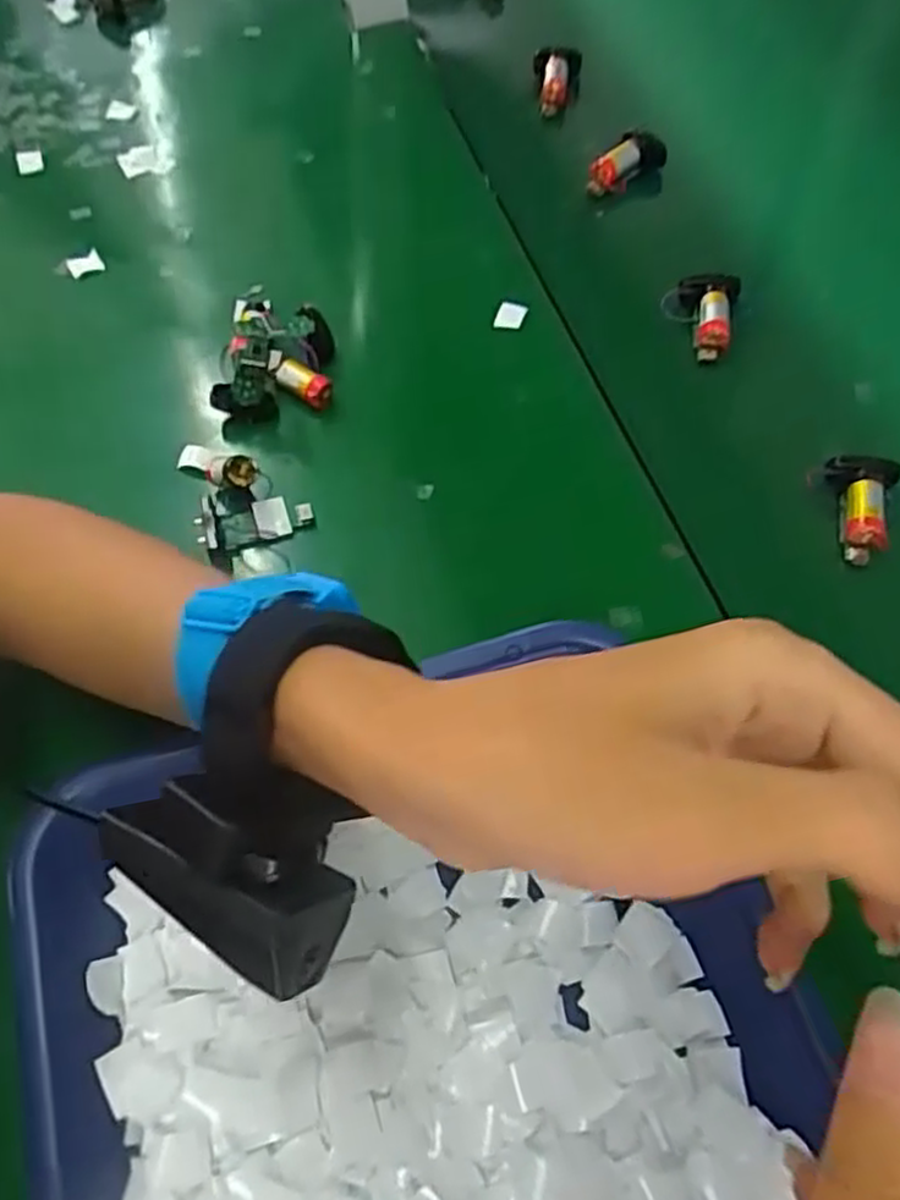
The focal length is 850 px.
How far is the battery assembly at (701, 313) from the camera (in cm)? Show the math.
Endpoints: (701, 274), (701, 364)
Physical size ≈ 5.0 cm
Apparent size = 364 - 274 = 90 px
Distance = focal length * physical size / apparent size = 850 * 5.0 / 90 = 47.2 cm
